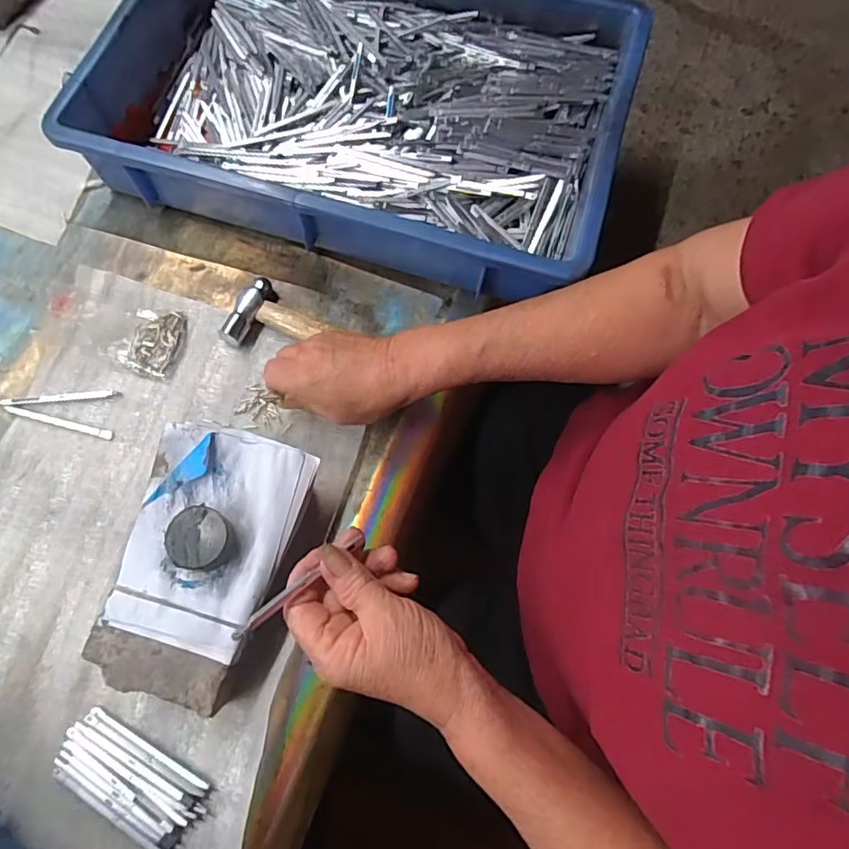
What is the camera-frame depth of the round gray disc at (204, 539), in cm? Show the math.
Edges: (164, 540), (235, 540)
True span parallel to the image plane: about 4.5 cm
Span in the image = 235 - 164 = 71 px
Focal length: about 560 px
Distance = focal length * true span / span in the image = 560 * 4.5 / 71 = 35.5 cm
